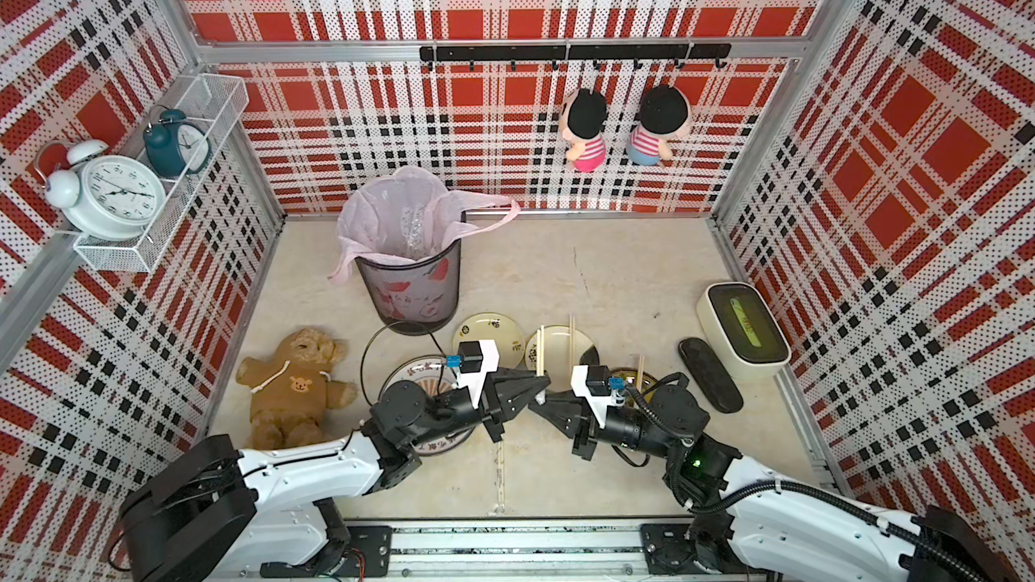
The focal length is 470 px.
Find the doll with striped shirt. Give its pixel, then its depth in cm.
(664, 112), 93.3 cm
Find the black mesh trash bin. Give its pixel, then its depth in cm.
(421, 296), 89.6 cm
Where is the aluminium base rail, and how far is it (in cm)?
(444, 575), 74.2 cm
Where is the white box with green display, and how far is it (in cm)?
(735, 319), 96.0 cm
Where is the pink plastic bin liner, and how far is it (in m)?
(399, 216), 0.977 m
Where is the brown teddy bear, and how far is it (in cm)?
(295, 386), 85.2 cm
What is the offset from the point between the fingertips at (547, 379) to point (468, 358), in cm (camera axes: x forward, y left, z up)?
-8.2, 10.8, 4.7
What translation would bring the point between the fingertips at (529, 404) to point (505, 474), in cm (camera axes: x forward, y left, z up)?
12.6, 3.1, -16.3
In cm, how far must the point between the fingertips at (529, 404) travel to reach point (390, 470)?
22.1
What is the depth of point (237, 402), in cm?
91.4
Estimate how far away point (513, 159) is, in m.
1.168
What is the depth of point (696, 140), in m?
1.118
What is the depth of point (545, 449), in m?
0.858
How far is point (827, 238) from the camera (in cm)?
90.5
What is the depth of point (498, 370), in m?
0.646
